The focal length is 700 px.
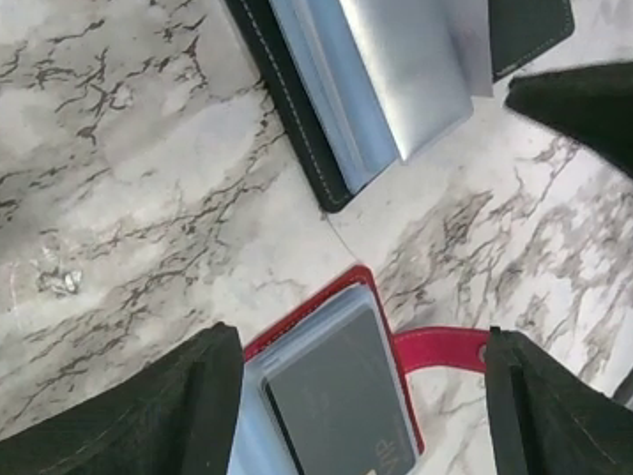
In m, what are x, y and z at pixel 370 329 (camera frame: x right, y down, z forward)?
(0.021, 0.036, 0.270)

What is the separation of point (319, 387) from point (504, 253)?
143 millimetres

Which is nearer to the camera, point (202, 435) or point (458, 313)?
point (202, 435)

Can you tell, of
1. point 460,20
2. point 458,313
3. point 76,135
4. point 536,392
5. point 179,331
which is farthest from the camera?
point 458,313

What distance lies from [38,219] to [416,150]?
14.3 cm

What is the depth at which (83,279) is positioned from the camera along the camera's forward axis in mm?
208

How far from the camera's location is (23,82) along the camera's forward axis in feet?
0.62

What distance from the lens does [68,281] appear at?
0.672 feet

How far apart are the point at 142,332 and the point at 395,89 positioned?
12.6cm

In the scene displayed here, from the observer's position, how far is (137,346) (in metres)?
0.22

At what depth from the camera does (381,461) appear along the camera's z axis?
0.29m

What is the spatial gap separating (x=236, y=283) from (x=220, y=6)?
9.1cm

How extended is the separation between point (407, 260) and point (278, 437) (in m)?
0.10

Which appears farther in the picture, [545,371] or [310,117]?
[310,117]

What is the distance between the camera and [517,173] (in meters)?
0.35

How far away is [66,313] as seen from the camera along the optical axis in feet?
0.68

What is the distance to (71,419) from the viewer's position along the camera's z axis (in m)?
0.10

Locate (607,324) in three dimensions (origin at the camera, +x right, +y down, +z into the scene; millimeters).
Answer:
(197, 59, 450)

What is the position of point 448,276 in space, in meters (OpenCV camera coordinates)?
(0.063, 0.018, 0.323)

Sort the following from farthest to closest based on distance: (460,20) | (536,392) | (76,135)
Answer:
(460,20) → (76,135) → (536,392)

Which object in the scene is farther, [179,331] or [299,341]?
[299,341]

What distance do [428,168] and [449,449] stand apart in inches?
5.76

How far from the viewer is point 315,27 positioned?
0.773ft
